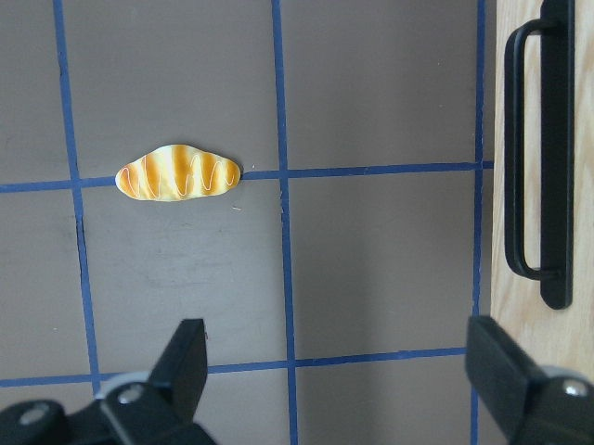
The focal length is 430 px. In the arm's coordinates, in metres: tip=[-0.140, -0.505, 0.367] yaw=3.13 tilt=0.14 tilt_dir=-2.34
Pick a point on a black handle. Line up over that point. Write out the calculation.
Black handle: pixel (553, 25)
Spot straight below the gripper: (292, 222)
Gap right in the image ≈ 0.167 m
Gap up in the image ≈ 0.152 m
Image right, in the arm's axes = (cos(yaw), sin(yaw)) = (cos(3.13), sin(3.13)) = (-1.000, 0.012)
Image up, in the arm's axes = (-sin(yaw), cos(yaw)) = (-0.012, -1.000)
Move = gap right × image right + gap up × image up = 0.167 × (-1.000, 0.012) + 0.152 × (-0.012, -1.000) = (-0.169, -0.150) m
Target = tip + move = (-0.140, -0.505) + (-0.169, -0.150) = (-0.309, -0.655) m
Distance to move = √((-0.169)² + (-0.150)²) = 0.226 m
Lined up already (within 0.02 m)? 0.226 ≥ 0.02, so no
